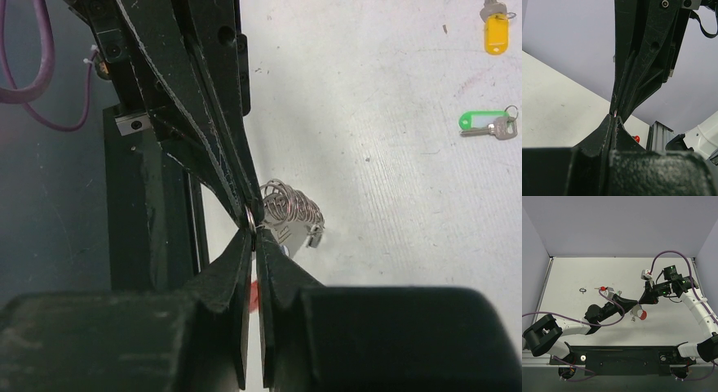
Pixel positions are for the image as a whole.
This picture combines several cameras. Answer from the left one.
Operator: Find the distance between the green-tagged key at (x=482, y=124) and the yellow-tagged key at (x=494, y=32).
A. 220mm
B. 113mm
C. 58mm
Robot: B
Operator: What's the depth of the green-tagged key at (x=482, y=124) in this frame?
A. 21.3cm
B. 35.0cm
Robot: B
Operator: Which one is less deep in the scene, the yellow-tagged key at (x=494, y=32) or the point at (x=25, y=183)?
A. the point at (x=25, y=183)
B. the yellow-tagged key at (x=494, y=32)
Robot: B
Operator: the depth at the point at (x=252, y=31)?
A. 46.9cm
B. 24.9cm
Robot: A
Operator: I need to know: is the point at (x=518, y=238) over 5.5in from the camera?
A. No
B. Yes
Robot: B
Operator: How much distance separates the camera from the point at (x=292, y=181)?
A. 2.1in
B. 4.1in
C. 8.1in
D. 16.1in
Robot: D
